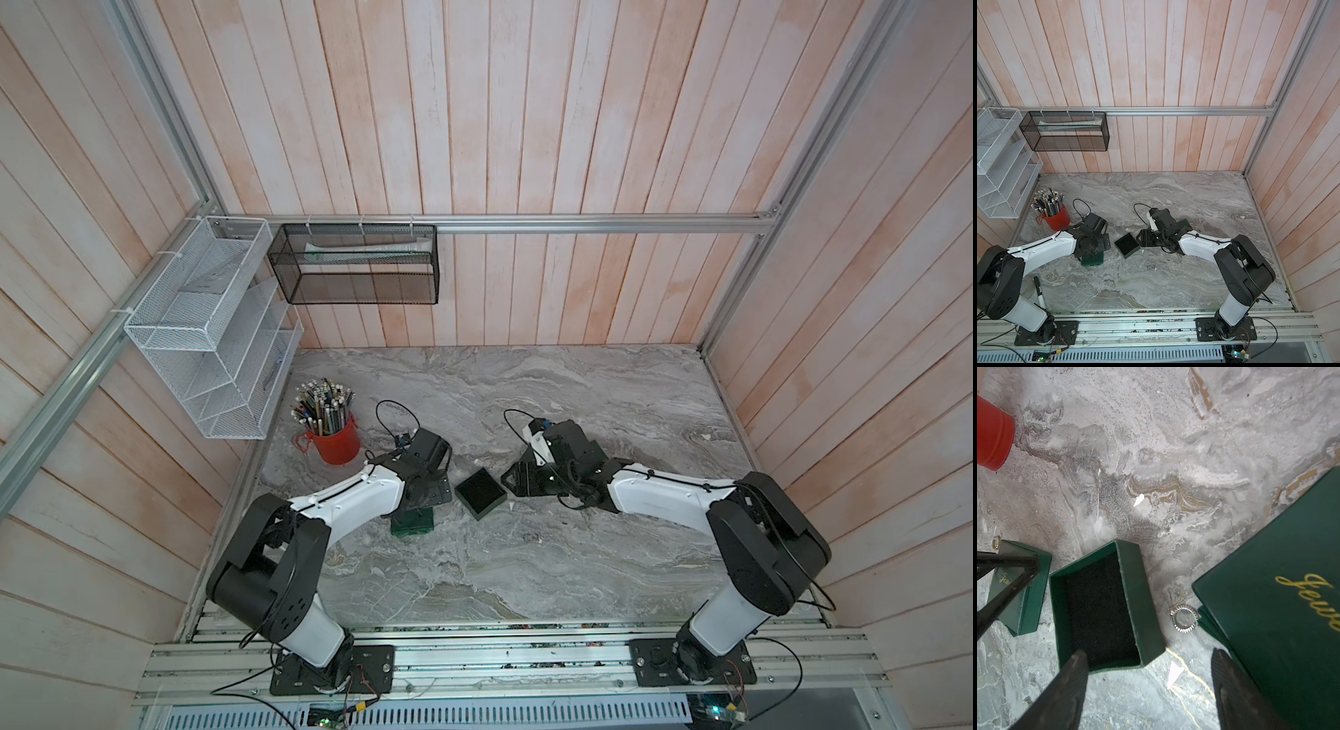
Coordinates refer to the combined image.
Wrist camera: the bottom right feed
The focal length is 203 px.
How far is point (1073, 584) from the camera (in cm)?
20.0
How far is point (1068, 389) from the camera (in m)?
0.259
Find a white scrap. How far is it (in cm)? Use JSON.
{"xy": [1175, 676], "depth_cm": 14.7}
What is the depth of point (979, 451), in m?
0.300
